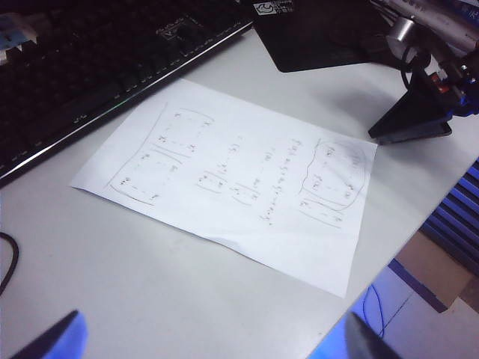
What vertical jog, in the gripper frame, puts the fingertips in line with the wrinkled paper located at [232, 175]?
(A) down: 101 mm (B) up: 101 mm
A
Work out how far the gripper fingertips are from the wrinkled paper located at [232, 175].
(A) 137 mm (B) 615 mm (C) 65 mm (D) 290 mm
D
